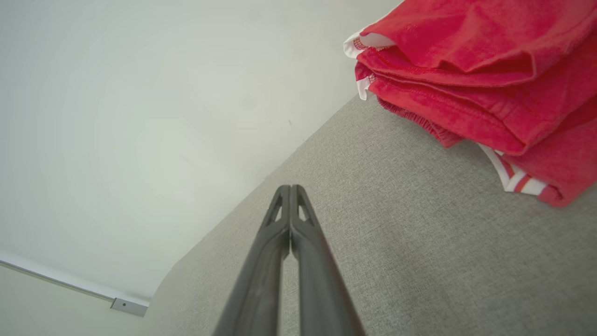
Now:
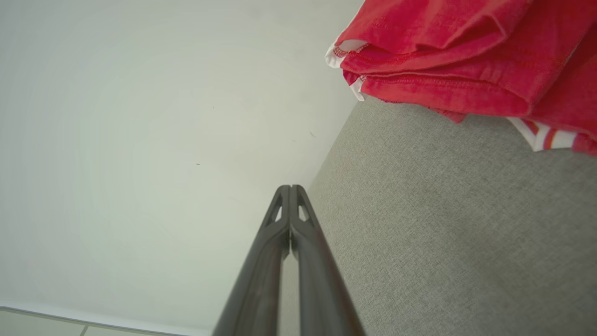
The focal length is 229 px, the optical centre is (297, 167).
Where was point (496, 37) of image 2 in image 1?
[522, 76]
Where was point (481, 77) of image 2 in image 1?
[491, 110]
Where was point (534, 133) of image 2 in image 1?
[510, 175]
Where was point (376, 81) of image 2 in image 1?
[386, 84]
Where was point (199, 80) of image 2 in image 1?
[193, 22]
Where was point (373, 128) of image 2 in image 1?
[357, 132]
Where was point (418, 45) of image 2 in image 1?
[442, 62]
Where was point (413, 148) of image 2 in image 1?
[393, 160]
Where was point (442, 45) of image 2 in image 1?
[466, 69]
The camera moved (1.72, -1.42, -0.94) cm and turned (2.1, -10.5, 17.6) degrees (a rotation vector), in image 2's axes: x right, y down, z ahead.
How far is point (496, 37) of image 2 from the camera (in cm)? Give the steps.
Match in image 1: (522, 76)
Lens distortion: too large to triangulate
Estimated depth ≈ 8.7 cm
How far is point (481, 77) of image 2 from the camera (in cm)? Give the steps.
Match in image 1: (491, 110)
Lens distortion: too large to triangulate
Estimated depth ≈ 10.6 cm
